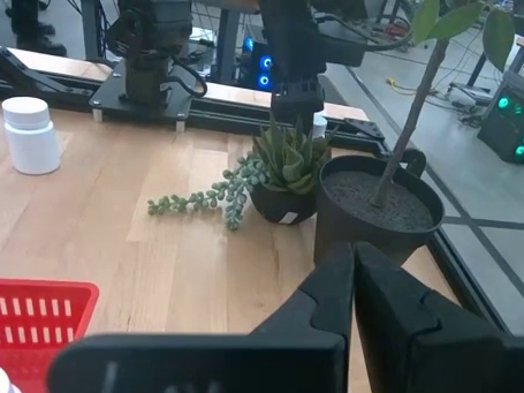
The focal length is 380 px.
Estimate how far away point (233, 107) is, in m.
0.60
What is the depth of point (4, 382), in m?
0.18
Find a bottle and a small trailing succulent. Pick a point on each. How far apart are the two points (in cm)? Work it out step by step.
Bottle: at (28, 122), depth ≈ 36.2 cm
Small trailing succulent: at (283, 163), depth ≈ 37.2 cm
Difference across the image ≈ 25.3 cm
Depth difference = 37.2 - 36.2 = 1.0 cm
Straight-line distance = sqrt(difference across the image^2 + depth difference^2) = sqrt(25.3^2 + 1.0^2) = 25.3 cm
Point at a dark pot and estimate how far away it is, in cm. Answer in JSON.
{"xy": [340, 228], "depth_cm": 32.3}
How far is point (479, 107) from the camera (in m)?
3.89
